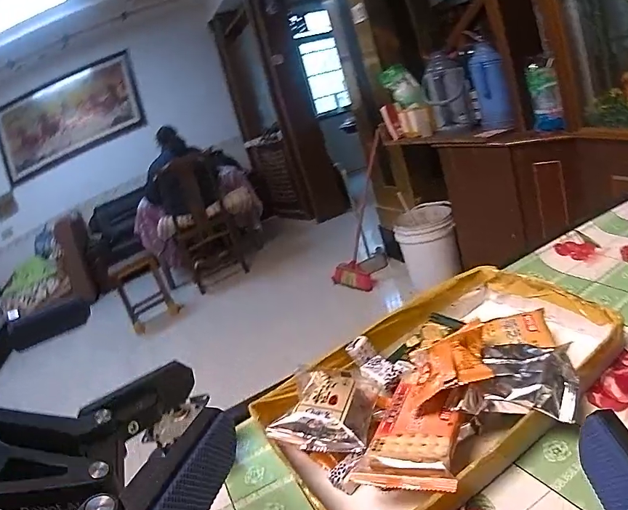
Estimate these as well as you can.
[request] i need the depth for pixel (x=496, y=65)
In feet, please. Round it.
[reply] In camera coordinates, pixel (x=496, y=65) has a depth of 5 ft.
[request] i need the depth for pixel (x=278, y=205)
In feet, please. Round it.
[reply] In camera coordinates, pixel (x=278, y=205) has a depth of 15 ft.
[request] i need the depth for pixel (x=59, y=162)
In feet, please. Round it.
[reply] In camera coordinates, pixel (x=59, y=162) has a depth of 15 ft.
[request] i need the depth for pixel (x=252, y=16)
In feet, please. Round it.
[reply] In camera coordinates, pixel (x=252, y=16) has a depth of 12 ft.
